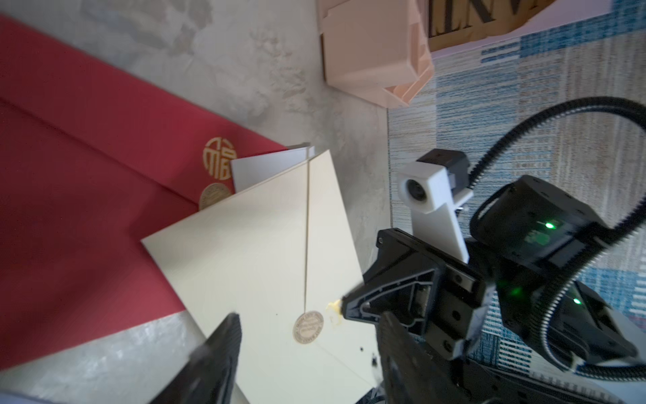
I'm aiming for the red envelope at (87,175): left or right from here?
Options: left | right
left
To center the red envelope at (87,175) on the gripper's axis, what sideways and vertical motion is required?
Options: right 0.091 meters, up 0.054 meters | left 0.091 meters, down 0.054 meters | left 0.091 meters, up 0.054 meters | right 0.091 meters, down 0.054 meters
left 0.091 meters, up 0.054 meters
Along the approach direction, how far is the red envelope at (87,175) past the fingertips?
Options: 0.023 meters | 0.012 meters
0.023 meters
